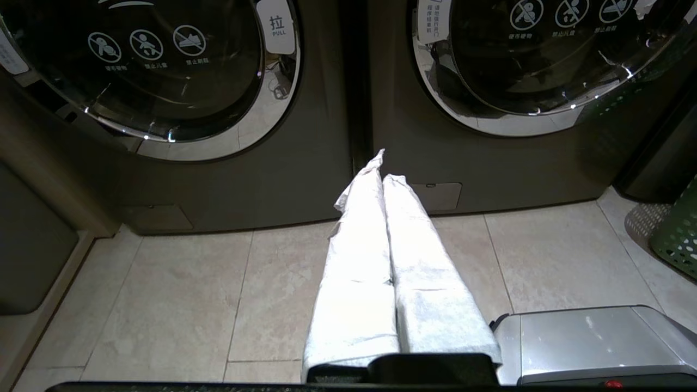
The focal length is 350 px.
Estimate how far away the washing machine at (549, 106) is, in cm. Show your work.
Actual span: about 66.7 cm
Edges: (371, 106), (668, 106)
Span in pixels = 668 - 371 = 297 px
Distance from the camera = focal length * actual span / span in pixels = 350 * 66.7 / 297 = 78.6 cm
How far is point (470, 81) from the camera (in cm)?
69.5
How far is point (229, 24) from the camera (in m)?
0.606
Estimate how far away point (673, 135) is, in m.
0.852
